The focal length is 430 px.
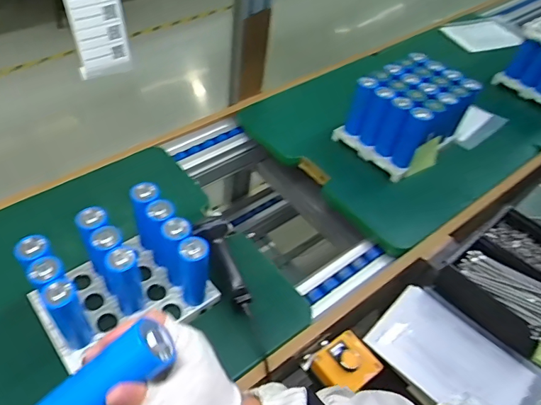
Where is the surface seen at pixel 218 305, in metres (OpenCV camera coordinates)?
(-0.082, 0.160, 0.670)

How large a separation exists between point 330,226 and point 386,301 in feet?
0.67

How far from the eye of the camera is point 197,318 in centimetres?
67.0

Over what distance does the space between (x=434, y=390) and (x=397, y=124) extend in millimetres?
481

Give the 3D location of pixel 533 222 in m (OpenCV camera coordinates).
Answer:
(0.473, 0.037, 0.844)

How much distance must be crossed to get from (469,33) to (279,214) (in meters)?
0.81

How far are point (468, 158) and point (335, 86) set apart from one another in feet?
1.22

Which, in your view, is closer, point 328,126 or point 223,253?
point 223,253

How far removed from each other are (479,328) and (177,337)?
60.0 centimetres

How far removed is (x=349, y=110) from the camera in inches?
37.41

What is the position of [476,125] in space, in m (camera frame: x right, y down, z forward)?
(0.465, -0.176, 1.047)

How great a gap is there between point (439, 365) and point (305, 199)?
46.7 centimetres

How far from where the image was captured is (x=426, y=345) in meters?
0.73

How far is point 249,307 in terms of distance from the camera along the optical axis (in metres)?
0.66

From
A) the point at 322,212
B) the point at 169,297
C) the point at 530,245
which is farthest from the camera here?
the point at 322,212

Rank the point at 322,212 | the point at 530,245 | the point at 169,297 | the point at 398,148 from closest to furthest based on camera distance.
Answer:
the point at 169,297, the point at 530,245, the point at 398,148, the point at 322,212

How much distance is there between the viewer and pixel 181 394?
1.039 ft

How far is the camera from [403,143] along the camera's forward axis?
901 mm

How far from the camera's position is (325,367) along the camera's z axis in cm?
64.6

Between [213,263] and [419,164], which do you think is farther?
[419,164]

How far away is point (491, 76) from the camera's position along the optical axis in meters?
1.20

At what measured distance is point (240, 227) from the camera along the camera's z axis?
1385mm

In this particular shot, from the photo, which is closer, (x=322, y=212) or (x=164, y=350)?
(x=164, y=350)
